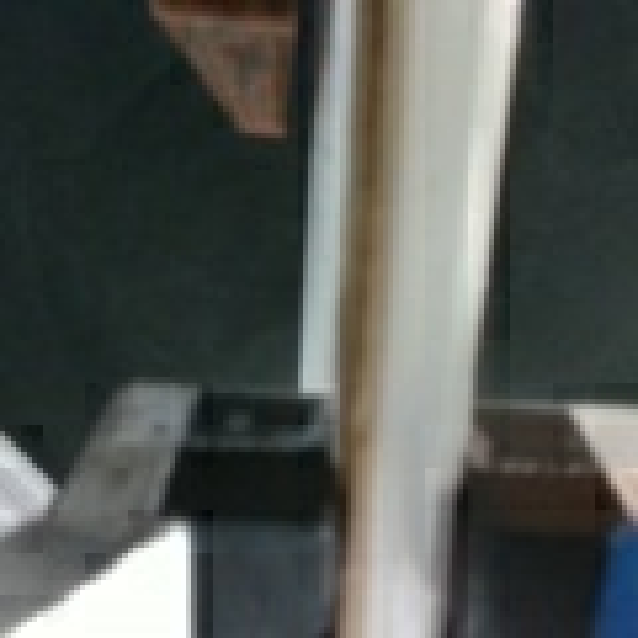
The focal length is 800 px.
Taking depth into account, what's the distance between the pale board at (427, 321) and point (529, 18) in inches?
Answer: 16.6 in
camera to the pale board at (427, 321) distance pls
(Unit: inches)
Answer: 2.2 in
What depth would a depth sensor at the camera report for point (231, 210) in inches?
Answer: 20.6 in
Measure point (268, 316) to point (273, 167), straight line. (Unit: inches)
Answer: 4.0 in
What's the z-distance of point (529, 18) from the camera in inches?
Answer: 17.0 in
